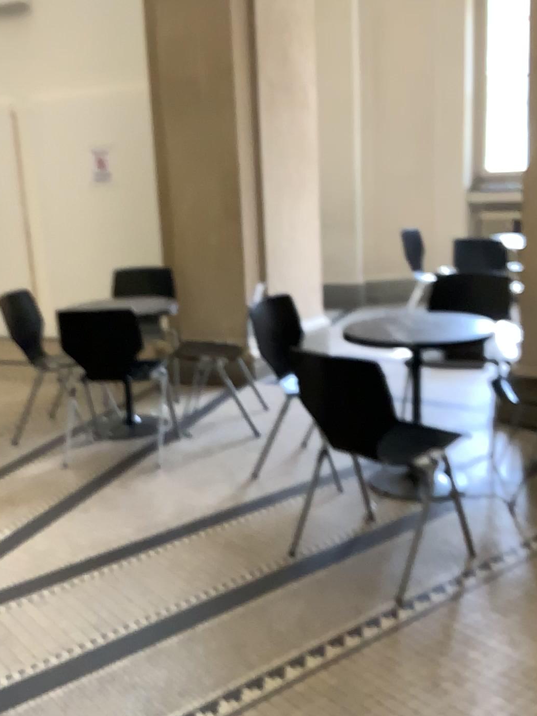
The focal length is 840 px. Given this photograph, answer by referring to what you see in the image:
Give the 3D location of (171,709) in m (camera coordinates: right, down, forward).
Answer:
(-0.27, 0.97, 2.27)

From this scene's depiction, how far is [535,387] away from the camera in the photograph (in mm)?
3438

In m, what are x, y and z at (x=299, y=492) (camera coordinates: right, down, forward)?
(0.14, 0.60, 3.76)

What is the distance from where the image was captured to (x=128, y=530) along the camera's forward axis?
344 centimetres

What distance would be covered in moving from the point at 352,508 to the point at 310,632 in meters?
0.98

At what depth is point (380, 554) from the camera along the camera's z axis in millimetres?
3144

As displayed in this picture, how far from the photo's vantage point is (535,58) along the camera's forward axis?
13.9 feet

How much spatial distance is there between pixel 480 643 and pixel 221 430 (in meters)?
2.33

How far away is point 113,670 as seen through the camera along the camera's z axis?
8.06 feet

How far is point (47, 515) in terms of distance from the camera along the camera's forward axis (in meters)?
3.62

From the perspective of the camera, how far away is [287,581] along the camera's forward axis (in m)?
2.95

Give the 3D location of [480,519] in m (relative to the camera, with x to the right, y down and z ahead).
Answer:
(0.86, 0.65, 3.40)

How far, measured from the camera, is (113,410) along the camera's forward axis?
191 inches

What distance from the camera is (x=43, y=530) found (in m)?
3.46
